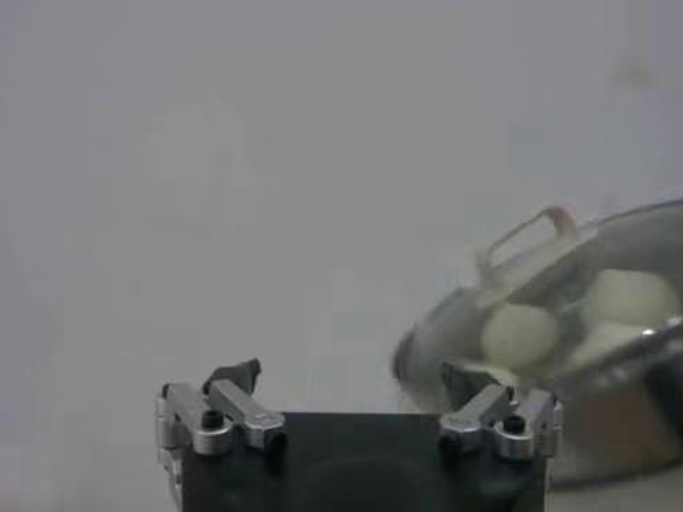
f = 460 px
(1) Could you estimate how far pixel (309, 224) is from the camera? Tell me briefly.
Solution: Somewhere near 24.1 inches.
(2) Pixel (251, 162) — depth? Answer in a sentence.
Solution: It's 23.7 inches away.
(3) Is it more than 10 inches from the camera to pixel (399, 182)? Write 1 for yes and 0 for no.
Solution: 1
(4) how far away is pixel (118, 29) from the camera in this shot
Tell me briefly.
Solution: Somewhere near 22.9 inches.
